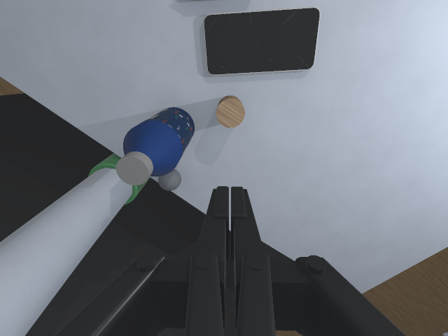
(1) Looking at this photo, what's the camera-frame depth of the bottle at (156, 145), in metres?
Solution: about 0.207 metres
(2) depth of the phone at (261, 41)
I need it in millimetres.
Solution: about 279 millimetres
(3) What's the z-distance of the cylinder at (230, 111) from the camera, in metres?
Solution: about 0.284 metres
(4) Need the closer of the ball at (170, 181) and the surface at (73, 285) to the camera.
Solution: the ball at (170, 181)
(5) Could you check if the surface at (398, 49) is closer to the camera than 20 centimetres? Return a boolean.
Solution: false
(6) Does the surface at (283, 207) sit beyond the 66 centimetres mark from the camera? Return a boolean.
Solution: false
